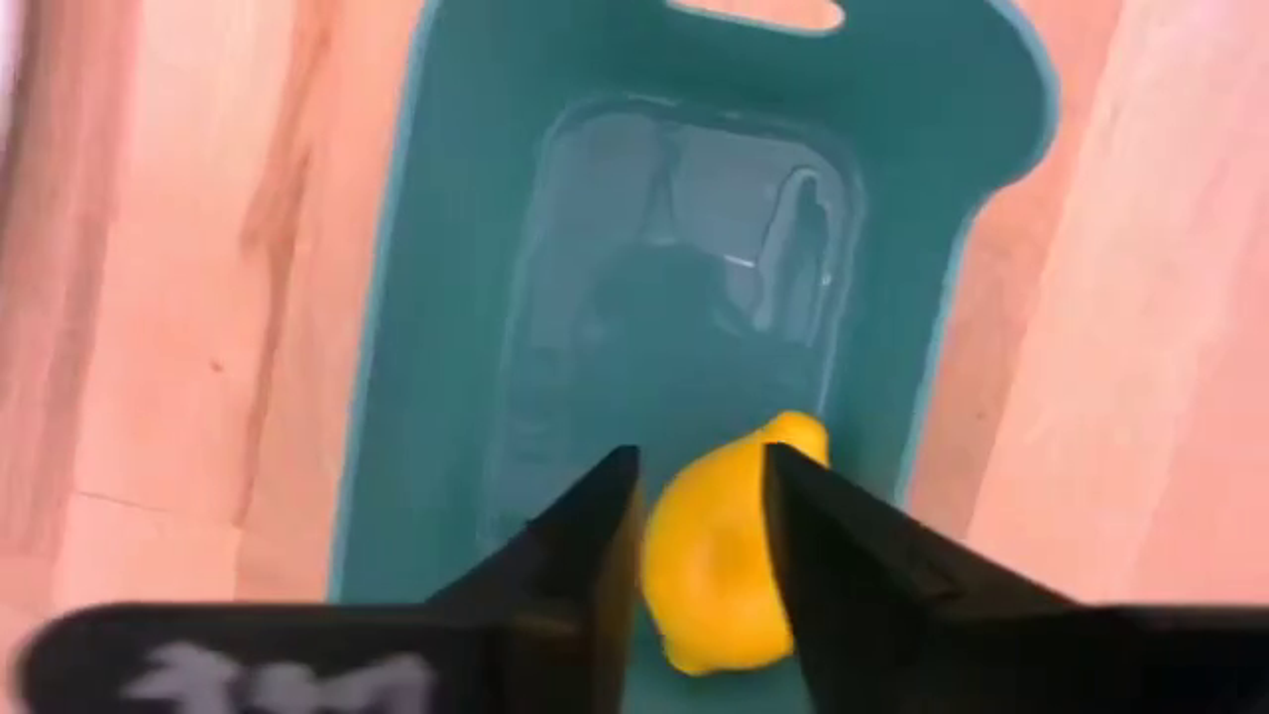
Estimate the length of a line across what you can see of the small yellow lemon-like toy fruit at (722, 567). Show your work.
Real size ≈ 5.5 cm
Opposite edges: (702, 675), (747, 434)
Size in pixels = √((747 - 702)² + (675 - 434)²) = 245 px
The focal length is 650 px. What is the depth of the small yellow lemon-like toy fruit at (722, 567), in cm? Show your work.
Depth = focal length × real size / size in pixels = 650 × 5.5 / 245 = 14.6 cm
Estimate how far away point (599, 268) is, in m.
0.17
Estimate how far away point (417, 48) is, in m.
0.10
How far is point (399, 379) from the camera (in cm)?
12.2
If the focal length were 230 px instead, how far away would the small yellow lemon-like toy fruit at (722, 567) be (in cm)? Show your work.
Depth = focal length × real size / size in pixels = 230 × 5.5 / 245 = 5.2 cm
